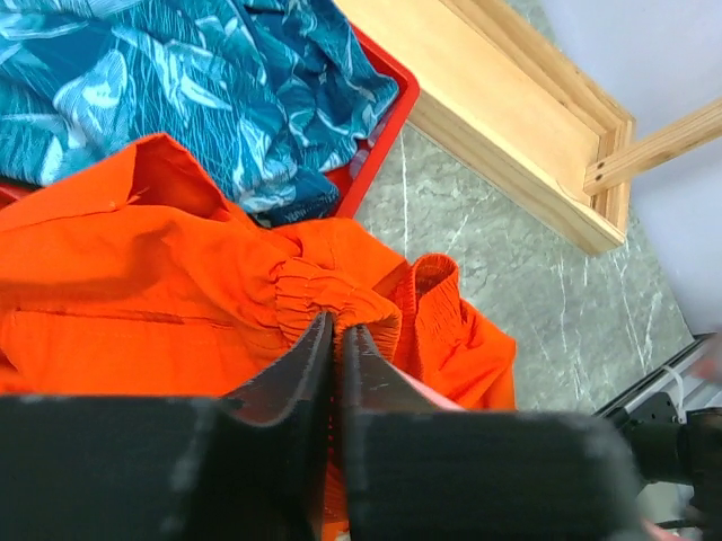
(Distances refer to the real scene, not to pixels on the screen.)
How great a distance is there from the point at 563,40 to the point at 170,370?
0.828 metres

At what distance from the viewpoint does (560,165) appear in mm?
610

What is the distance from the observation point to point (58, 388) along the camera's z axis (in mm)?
183

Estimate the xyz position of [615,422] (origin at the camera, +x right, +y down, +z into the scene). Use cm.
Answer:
(30.0, 17.5, 51.3)

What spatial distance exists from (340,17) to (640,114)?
0.549m

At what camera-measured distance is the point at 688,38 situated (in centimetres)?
61.0

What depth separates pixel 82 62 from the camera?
0.229m

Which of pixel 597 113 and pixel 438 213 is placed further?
pixel 597 113

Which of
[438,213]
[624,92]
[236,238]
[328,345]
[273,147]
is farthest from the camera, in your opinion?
[624,92]

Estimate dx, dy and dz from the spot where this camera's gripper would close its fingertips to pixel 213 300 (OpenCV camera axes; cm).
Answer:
(-5.3, -0.7, 3.0)

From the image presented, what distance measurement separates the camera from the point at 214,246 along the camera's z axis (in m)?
0.181

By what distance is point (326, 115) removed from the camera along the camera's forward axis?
0.438 m

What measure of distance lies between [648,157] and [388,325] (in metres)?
0.548

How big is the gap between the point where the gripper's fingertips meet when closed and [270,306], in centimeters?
4.1

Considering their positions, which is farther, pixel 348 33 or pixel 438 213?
pixel 438 213

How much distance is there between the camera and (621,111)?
637mm

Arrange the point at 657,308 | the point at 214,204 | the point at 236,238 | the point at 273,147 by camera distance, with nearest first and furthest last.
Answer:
the point at 236,238 < the point at 214,204 < the point at 273,147 < the point at 657,308

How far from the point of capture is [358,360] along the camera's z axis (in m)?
0.101

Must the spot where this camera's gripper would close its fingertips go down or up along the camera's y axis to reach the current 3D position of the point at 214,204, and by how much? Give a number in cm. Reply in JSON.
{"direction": "up", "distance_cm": 5.1}

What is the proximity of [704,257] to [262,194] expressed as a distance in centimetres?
68.9

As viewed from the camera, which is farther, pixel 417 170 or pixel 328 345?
pixel 417 170

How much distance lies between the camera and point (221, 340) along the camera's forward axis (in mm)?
186

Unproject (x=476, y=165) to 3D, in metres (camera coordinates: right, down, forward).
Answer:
(0.139, -0.128, 0.522)

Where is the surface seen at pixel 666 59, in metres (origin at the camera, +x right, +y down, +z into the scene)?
(0.446, -0.312, 0.636)

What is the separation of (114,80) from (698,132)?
1.896 ft

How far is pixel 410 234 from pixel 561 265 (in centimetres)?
22.7

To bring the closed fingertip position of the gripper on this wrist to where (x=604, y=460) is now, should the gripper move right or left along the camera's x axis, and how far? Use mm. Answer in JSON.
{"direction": "right", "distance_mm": 24}
